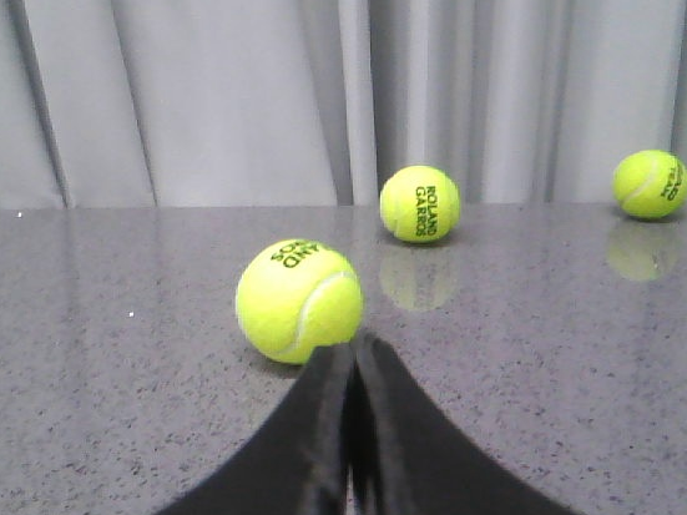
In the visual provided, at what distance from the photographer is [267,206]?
672 millimetres

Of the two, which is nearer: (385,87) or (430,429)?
(430,429)

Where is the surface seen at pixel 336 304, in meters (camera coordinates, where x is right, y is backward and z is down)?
(-0.004, -0.317, 0.024)

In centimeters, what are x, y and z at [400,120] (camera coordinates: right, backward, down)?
(6.1, -64.9, -14.7)

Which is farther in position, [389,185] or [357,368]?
[389,185]

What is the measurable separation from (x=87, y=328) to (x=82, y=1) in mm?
367

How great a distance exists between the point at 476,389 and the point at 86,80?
517 millimetres

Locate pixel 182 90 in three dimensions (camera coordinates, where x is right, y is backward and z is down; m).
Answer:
(-0.166, -0.633, -0.173)

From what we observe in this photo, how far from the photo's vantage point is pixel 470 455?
0.255 ft

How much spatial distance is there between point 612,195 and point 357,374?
2.028 ft

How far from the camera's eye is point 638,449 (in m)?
0.26

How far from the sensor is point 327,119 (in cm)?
64.6

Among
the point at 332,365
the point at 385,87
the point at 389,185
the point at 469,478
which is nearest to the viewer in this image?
the point at 469,478

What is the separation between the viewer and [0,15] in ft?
1.99

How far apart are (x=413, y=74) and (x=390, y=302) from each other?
302mm

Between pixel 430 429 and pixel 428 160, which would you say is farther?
pixel 428 160

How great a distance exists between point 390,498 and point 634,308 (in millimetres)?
372

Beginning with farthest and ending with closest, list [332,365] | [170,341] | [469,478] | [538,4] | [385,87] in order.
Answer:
1. [385,87]
2. [538,4]
3. [170,341]
4. [332,365]
5. [469,478]

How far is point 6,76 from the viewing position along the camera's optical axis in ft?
2.06

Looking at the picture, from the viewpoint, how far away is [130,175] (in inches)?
26.25

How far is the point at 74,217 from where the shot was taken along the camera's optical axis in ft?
2.15

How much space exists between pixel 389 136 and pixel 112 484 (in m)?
0.48

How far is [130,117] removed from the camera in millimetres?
641
